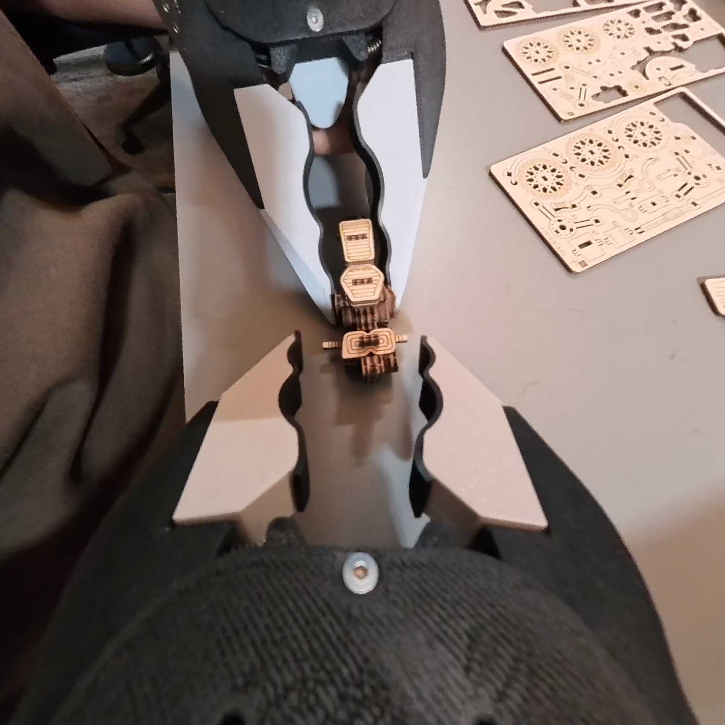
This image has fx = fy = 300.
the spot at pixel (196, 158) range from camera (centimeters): 20.9
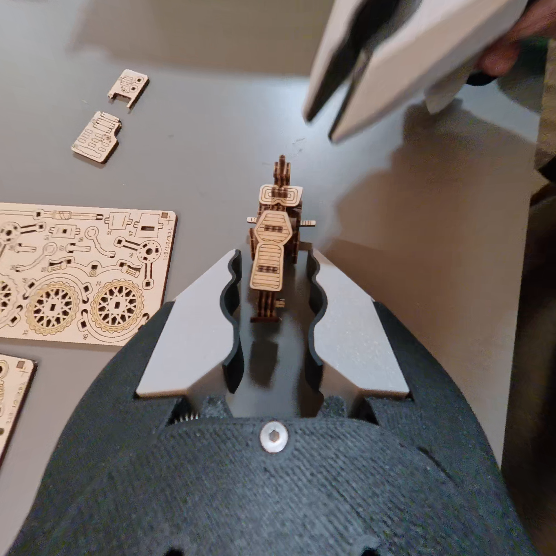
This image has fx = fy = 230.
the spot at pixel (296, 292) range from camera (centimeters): 14.9
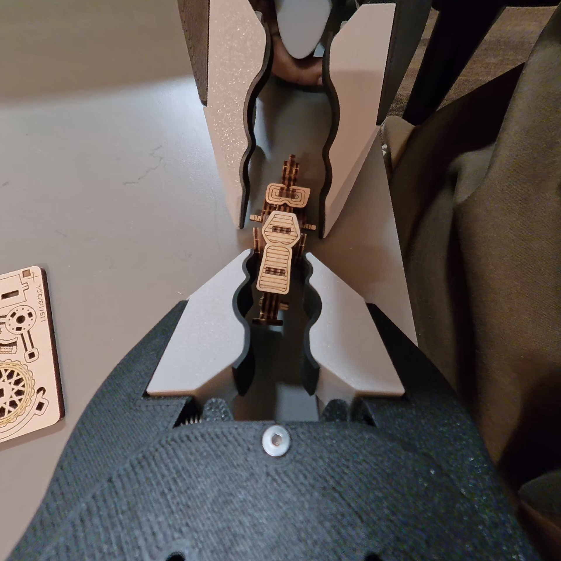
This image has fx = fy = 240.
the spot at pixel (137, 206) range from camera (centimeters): 15.6
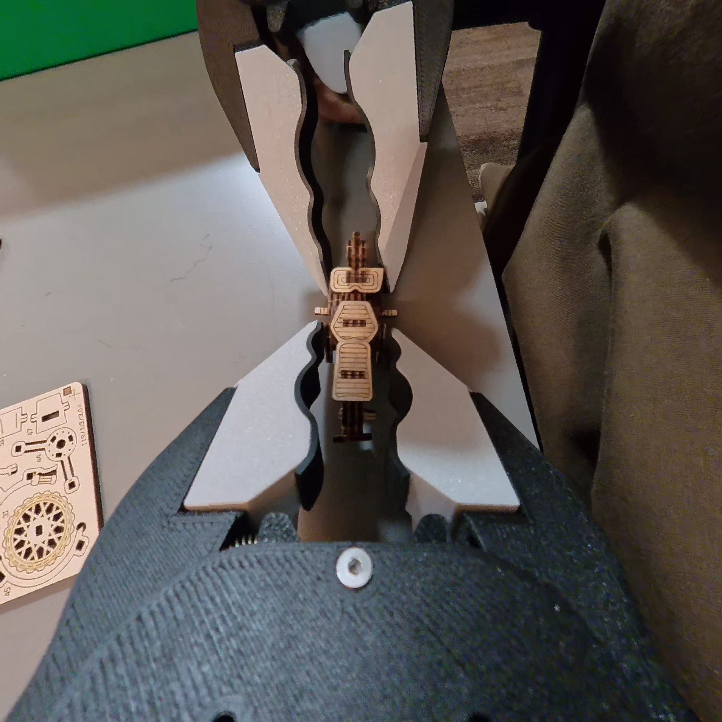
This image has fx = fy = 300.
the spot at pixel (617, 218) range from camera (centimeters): 12.9
